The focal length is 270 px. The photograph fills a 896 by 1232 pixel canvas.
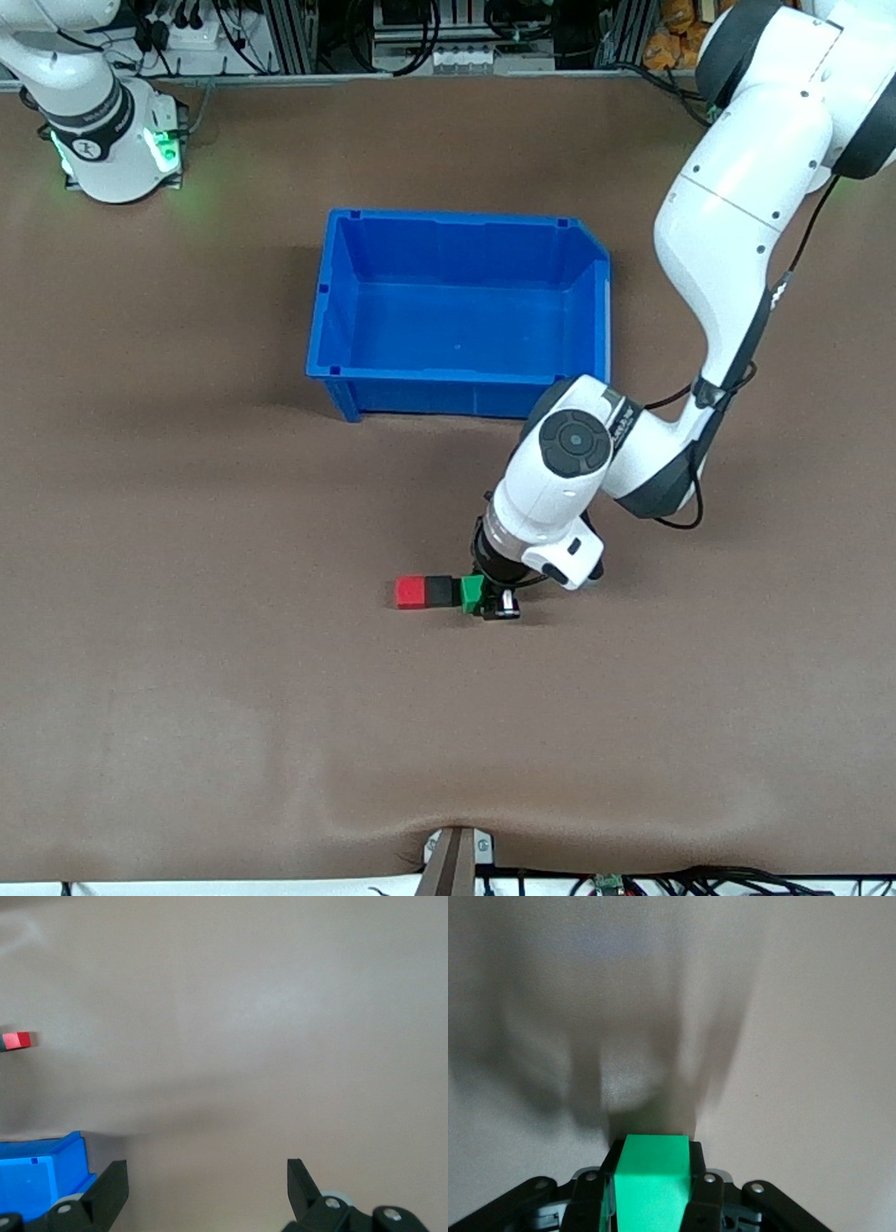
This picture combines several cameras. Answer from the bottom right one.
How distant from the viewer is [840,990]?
143 millimetres

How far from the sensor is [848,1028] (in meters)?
0.153

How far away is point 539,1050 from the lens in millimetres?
129

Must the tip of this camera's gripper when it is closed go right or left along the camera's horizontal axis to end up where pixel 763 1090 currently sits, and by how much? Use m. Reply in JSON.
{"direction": "right", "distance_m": 0.064}

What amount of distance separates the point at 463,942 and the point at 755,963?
0.125 metres

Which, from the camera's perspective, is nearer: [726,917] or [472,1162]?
[726,917]

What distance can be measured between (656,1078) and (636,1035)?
2.6 cm

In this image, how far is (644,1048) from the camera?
13.8 centimetres

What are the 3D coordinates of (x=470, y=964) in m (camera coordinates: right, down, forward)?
(-0.083, -0.042, 0.110)

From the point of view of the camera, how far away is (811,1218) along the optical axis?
0.303 ft

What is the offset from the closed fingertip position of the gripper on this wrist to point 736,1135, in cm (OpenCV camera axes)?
(4.9, -1.9, 0.7)

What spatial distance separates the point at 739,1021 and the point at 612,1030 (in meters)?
0.064

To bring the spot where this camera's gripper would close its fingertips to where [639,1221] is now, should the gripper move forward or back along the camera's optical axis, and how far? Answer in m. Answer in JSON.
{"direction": "back", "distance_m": 0.039}

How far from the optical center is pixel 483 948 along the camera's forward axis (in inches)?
4.28

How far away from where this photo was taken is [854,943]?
0.442 feet

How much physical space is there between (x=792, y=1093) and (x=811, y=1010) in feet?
0.165

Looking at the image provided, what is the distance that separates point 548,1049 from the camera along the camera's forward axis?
130 mm

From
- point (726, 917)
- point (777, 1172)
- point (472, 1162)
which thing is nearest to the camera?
point (726, 917)

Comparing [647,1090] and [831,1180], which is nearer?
[647,1090]

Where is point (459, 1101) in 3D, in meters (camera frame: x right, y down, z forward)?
(-0.106, 0.017, 0.133)

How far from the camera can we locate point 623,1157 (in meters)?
0.131

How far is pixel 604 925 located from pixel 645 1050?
5.9cm

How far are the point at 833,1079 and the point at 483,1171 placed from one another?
0.212m

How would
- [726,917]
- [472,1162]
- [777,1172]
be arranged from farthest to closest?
[777,1172] → [472,1162] → [726,917]

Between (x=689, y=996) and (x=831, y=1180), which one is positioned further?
(x=831, y=1180)

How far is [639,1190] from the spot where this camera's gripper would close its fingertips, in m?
0.045

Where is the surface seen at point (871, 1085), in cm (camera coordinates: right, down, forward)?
(12.7, 1.2, 17.4)
